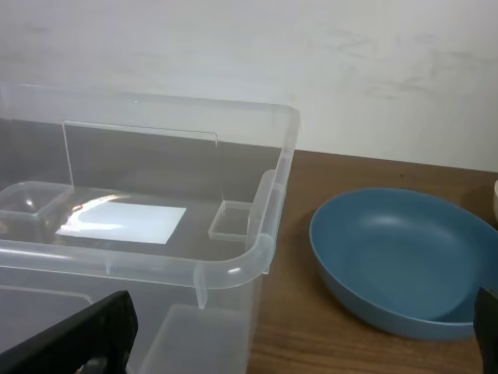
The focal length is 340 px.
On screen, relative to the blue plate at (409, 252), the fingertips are lower.
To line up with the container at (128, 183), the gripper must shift left.
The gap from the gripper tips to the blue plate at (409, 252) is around 31.3 centimetres.
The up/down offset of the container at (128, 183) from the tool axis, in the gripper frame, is 11.0 centimetres down.
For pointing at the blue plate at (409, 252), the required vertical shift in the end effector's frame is down.
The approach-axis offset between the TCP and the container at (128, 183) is 33.1 centimetres.
